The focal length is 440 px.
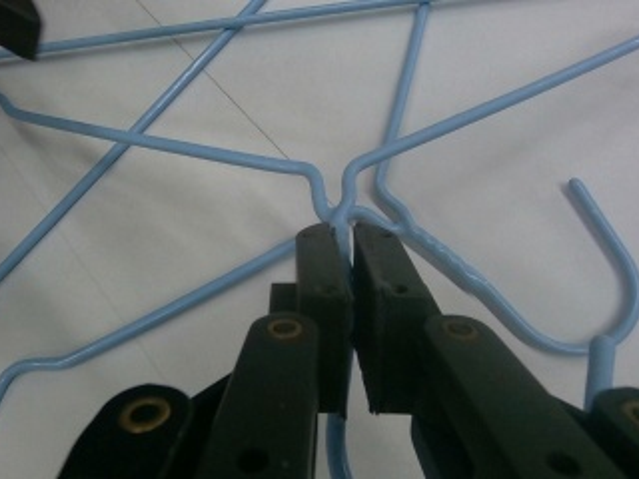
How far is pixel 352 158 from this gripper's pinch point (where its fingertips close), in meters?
0.076

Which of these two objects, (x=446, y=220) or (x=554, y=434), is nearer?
(x=554, y=434)

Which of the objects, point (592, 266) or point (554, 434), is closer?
point (554, 434)

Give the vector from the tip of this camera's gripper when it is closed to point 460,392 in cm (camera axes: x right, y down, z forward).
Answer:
(1.4, 1.4, -5.5)

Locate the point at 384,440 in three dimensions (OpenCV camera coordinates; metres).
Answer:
(0.022, 0.070, 0.152)

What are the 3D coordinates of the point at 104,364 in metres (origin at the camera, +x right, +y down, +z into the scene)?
(-0.082, 0.048, 0.162)

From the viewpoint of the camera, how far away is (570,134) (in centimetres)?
17.4

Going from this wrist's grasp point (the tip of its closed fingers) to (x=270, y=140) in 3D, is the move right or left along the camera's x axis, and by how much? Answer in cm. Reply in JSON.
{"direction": "left", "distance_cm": 2.5}

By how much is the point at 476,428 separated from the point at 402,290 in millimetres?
28

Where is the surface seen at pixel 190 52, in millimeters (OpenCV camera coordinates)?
(-58, -84, 193)

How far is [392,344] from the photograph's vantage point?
7.4 centimetres

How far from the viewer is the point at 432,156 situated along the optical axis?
0.175 m

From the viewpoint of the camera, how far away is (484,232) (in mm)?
167

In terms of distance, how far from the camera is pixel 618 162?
0.560 feet

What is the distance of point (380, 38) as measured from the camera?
0.189m

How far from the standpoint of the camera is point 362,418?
6.05 inches

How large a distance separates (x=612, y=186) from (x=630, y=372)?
0.223ft

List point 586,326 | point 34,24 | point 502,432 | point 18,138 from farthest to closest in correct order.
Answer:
point 18,138, point 586,326, point 34,24, point 502,432

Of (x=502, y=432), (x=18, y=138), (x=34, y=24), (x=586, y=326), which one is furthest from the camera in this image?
(x=18, y=138)

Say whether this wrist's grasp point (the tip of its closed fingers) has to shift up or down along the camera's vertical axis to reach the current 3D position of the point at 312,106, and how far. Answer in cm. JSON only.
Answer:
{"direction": "up", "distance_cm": 6.2}

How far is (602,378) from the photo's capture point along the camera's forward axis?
0.499ft

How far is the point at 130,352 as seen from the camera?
0.163 metres

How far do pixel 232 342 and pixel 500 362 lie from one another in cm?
11.7

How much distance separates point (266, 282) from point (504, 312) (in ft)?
0.288

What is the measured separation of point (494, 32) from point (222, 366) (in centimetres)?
17.7

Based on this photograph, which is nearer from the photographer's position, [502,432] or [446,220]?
[502,432]

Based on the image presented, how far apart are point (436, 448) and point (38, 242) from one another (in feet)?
0.577
